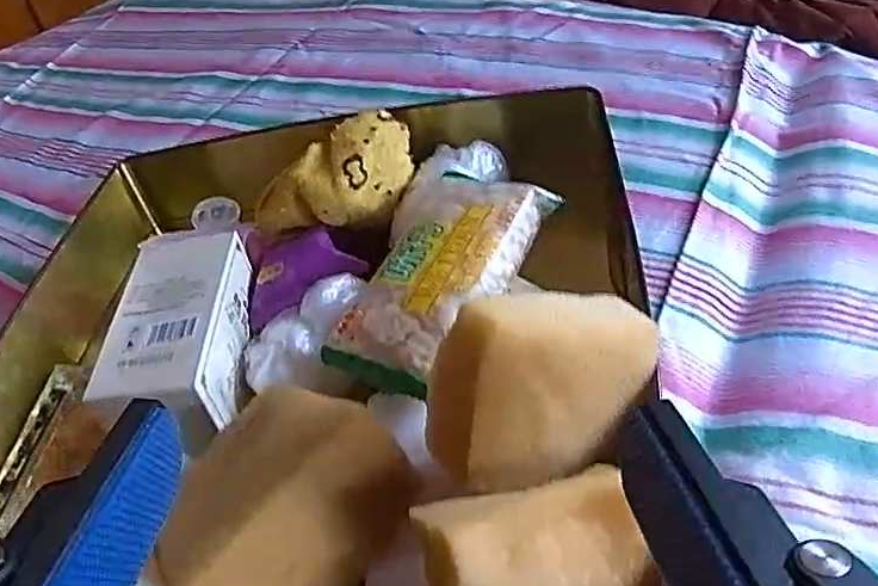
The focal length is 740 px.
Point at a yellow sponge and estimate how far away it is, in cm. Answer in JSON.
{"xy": [531, 384], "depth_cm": 19.8}
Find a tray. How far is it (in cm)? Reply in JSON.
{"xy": [557, 142], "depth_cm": 36.5}
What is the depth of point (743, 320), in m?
0.294
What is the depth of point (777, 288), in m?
0.295
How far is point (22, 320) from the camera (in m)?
0.319
